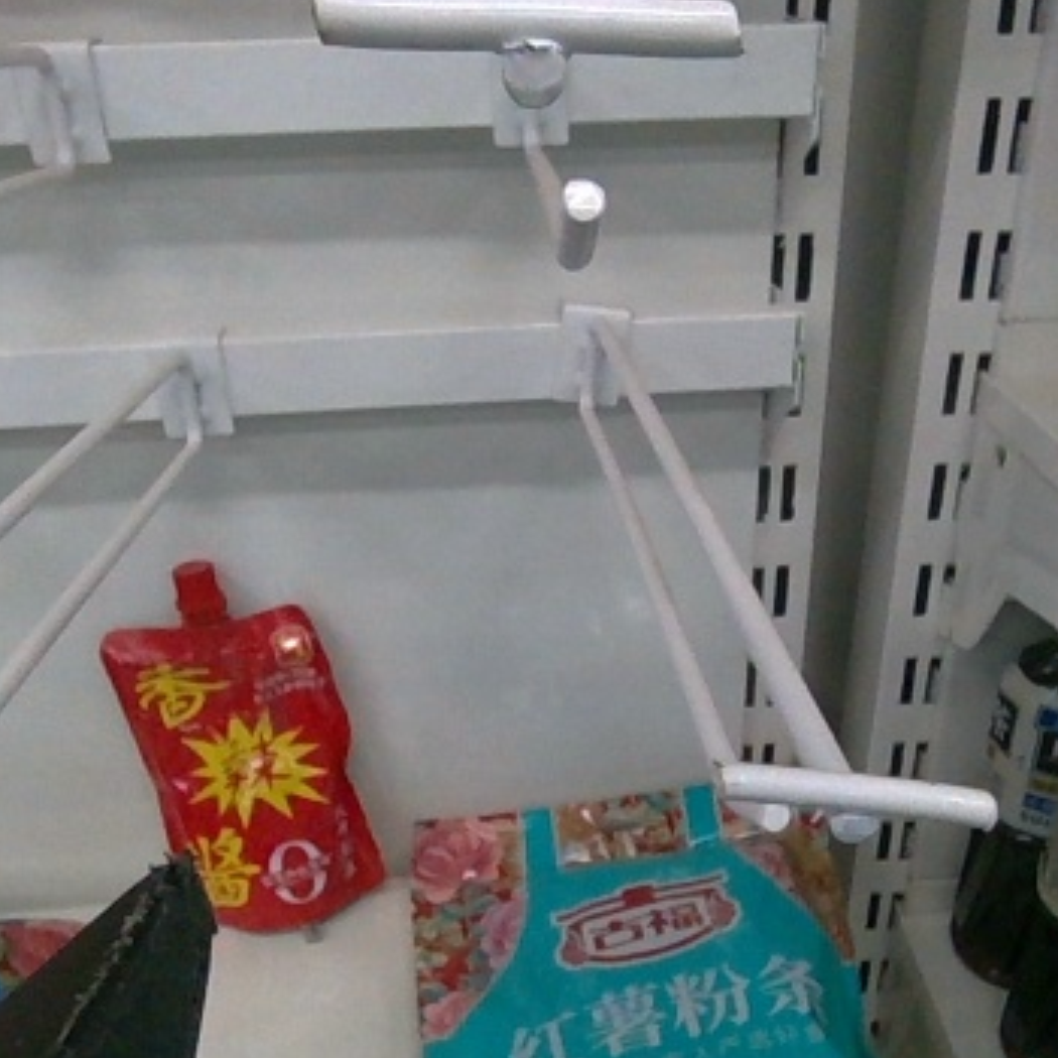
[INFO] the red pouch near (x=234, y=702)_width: 9.0 cm
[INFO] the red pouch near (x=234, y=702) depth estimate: 53.0 cm
